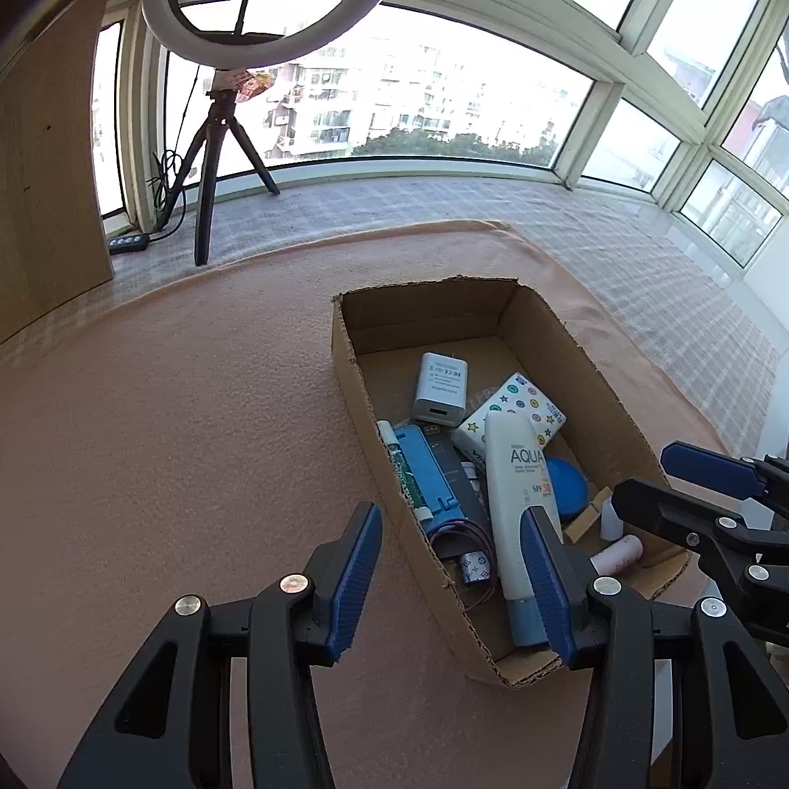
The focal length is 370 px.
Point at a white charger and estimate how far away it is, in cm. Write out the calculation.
Position in the image: (442, 388)
Endpoints: (436, 424), (448, 356)
Size in pixels = √((448 - 436)² + (424 - 356)²) = 69 px
True size ≈ 5.2 cm
Distance from the camera = focal length × true size / size in pixels = 370 × 5.2 / 69 = 27.9 cm
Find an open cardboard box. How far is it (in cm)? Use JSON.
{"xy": [574, 369], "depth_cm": 28.5}
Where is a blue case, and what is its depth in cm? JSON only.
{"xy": [428, 468], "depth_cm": 23.5}
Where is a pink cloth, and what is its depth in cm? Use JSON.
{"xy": [176, 424], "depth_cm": 21.7}
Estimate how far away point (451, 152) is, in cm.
60.7
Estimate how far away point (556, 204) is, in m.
0.68
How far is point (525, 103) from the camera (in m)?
0.58
